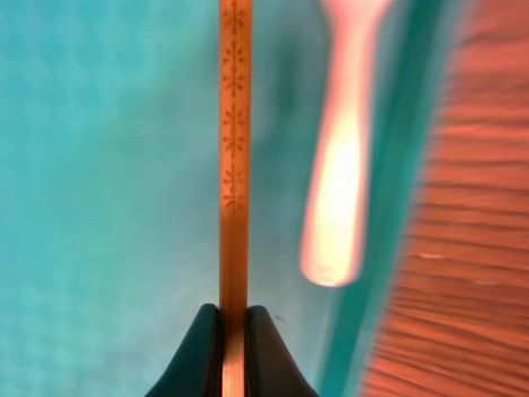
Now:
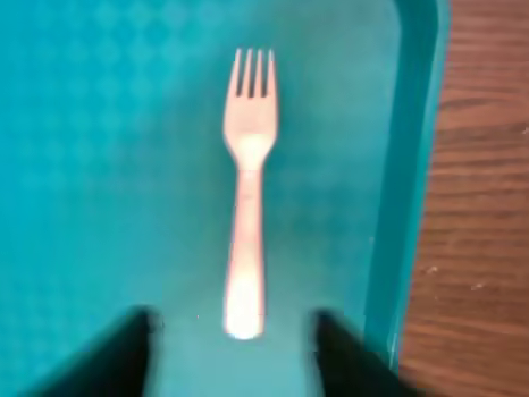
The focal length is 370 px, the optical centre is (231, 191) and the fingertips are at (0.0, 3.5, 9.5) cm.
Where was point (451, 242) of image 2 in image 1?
[457, 223]
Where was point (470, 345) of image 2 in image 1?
[462, 351]
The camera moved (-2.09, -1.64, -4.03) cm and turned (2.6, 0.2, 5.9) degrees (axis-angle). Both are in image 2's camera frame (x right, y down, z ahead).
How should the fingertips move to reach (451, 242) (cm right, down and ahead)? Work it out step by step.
Same point in image 1: (457, 223)
Lens distortion: small
Corrected for the turn = (457, 223) rotated by (-2.6, -0.2, -5.9) degrees = (459, 216)
Shift in y = 216 − 242 = -26 px
Pixels from centre = 216 − 191 = 25 px
Depth = (focal length × move down − pixels from centre × move ahead) / shift = (370 × (-1.64) − 25 × (-4.03)) / (-26) = (-606.8 − (-100.75)) / (-26) = -506.05 / (-26) = 19.5 cm
Right of the camera = (x − centre x) × depth / focal length = (451 − 231) × 19.5 / 370 = 11.6 cm
Down from the camera = (y − centre y) × depth / focal length = (242 − 191) × 19.5 / 370 = 2.7 cm
Offset = (right, down, depth) − fingertips = (11.6, 2.7, 19.5) − (0.0, 3.5, 9.5) = (11.6, -0.8, 10.0) cm
Is that point where the fingertips would close? no
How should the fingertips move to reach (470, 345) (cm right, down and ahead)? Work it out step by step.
Same point in image 1: (462, 351)
Lens distortion: small
Corrected for the turn = (462, 351) rotated by (-2.6, -0.2, -5.9) degrees = (481, 346)
Shift in x = 481 − 470 = 11 px
Pixels from centre = 481 − 231 = 250 px
Depth = (focal length × move right − pixels from centre × move ahead) / shift = (370 × (-2.09) − 250 × (-4.03)) / 11 = (-773.3 − (-1007.5)) / 11 = 234.2 / 11 = 21.3 cm
Right of the camera ≈ 14.0 cm
Down from the camera ≈ 9.0 cm
Offset = (right, down, depth) − fingertips = (14.0, 9.0, 21.3) − (0.0, 3.5, 9.5) = (14.0, 5.5, 11.8) cm
Is that point where the fingertips would close? no
